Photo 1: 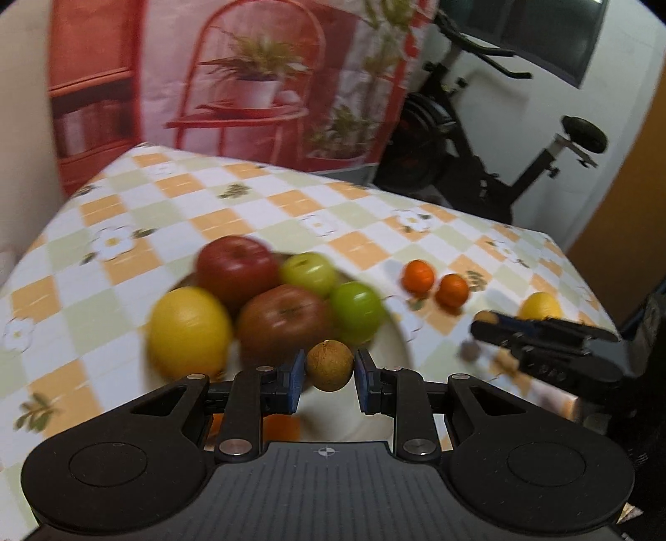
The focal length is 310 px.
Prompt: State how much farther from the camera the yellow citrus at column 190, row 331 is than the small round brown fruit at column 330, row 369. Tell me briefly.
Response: 3.0 centimeters farther.

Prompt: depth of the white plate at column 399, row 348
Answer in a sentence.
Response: I'd estimate 24.0 centimeters.

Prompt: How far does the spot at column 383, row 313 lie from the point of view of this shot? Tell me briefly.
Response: About 24.8 centimeters from the camera.

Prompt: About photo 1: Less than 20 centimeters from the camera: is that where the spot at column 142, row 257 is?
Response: No.

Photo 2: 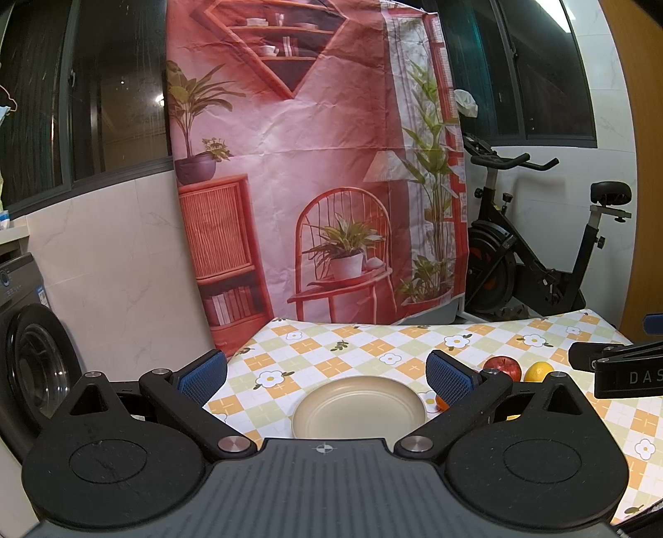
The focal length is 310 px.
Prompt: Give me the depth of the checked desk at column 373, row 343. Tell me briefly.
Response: Roughly 66.5 centimeters.

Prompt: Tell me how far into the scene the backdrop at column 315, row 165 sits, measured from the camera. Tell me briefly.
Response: About 99.9 centimeters from the camera.

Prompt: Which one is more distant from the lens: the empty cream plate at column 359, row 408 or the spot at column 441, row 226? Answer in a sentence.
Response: The spot at column 441, row 226 is the farther one.

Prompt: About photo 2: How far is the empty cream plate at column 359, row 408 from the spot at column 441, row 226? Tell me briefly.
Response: Just about 110.2 centimeters.

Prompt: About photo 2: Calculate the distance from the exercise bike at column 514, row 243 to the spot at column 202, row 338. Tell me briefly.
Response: approx 151.0 centimeters

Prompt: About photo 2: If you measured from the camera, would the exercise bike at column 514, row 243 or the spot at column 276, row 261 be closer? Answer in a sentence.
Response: The spot at column 276, row 261 is in front.

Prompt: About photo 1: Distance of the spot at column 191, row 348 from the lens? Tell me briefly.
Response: 16.5 centimeters or so.

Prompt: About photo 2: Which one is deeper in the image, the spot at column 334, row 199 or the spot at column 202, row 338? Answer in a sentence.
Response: The more distant is the spot at column 202, row 338.

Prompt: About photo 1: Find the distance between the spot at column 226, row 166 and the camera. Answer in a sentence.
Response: The depth is 43.6 centimeters.

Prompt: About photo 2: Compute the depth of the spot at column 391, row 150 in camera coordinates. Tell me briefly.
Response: About 112.9 centimeters from the camera.

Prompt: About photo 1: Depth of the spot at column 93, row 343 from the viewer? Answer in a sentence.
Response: I'd estimate 18.7 centimeters.

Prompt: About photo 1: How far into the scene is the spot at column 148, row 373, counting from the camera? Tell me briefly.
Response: Roughly 16.5 centimeters.

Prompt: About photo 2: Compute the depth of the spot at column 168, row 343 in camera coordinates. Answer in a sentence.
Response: The camera is 117.6 centimeters from the spot at column 168, row 343.

